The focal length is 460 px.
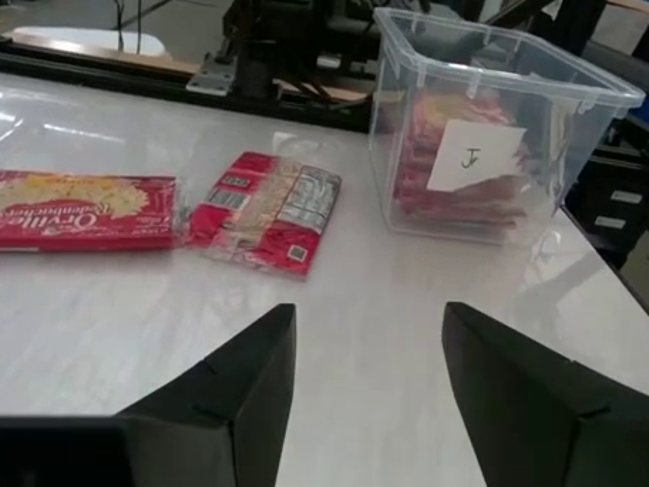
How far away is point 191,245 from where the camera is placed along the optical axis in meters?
0.339

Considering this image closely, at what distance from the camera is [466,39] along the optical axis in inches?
20.73

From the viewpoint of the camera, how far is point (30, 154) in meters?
0.413

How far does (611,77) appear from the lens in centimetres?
37.1

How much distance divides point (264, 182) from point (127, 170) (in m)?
0.126

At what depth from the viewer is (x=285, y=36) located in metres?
0.550

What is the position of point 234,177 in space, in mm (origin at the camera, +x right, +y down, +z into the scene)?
(-81, -59, 415)

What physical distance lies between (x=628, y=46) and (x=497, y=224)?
4.016m

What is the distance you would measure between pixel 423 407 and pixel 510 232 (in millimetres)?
219

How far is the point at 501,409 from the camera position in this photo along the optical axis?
76mm

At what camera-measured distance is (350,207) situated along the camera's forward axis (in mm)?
433

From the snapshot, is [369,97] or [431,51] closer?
[431,51]

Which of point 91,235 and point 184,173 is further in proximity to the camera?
point 184,173

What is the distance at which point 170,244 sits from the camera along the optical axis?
33.1 centimetres

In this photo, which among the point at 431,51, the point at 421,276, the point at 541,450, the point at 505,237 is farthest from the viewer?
the point at 431,51

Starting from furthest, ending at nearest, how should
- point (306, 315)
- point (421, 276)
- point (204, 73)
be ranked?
point (204, 73), point (421, 276), point (306, 315)

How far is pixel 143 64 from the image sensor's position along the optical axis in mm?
620

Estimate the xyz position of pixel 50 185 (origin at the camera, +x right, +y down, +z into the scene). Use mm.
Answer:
(-210, -44, 352)

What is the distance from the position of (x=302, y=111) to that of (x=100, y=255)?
13.46 inches

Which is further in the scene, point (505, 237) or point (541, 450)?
point (505, 237)

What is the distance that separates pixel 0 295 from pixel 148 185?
139 millimetres

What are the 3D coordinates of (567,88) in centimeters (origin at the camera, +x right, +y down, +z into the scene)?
(16.9, -10.7, 31.9)

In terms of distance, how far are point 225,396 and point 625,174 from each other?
28.11 inches
